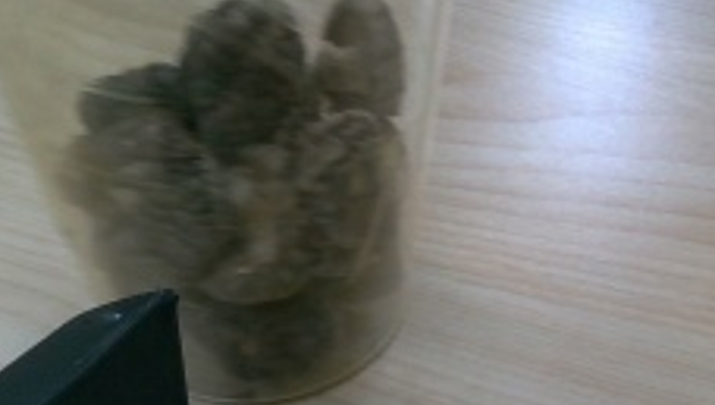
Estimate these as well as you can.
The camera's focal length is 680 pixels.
<question>Camera distance of the surface at <114, 117>?
Options: 0.020 m | 0.095 m | 0.057 m | 0.034 m</question>
<answer>0.095 m</answer>
<question>Please report the distance between the lens and the surface at <299, 48>.
Options: 0.092 m | 0.275 m | 0.159 m</question>
<answer>0.092 m</answer>
<question>Compute the norm of the vector from the surface at <594, 114> to the surface at <73, 299>.
Options: 0.063 m | 0.147 m | 0.096 m</question>
<answer>0.147 m</answer>
<question>The surface at <114, 117> is how far from the surface at <622, 186>?
Options: 0.035 m | 0.260 m | 0.133 m | 0.068 m</question>
<answer>0.133 m</answer>
<question>Depth reading at the surface at <58, 70>?
Options: 0.050 m | 0.179 m | 0.094 m | 0.026 m</question>
<answer>0.094 m</answer>
<question>Check whether the surface at <73, 299> lies at a greater depth than the surface at <594, 114>.
Options: Yes | No</question>
<answer>No</answer>
